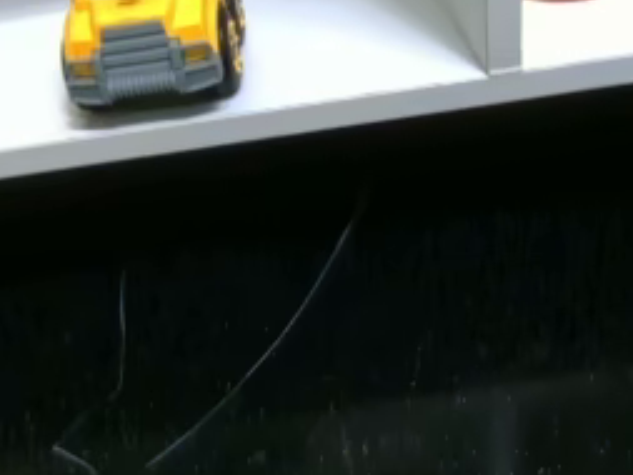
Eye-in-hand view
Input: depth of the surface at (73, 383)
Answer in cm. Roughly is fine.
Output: Approximately 33cm.
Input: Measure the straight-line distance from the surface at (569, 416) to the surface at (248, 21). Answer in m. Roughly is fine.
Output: About 0.21m.
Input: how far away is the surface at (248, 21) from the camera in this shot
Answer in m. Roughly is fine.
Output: About 0.36m from the camera.
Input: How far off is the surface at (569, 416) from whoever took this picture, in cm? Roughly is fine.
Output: Around 29cm.
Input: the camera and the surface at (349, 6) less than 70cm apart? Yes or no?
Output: Yes.
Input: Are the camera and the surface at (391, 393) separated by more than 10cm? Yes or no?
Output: Yes.
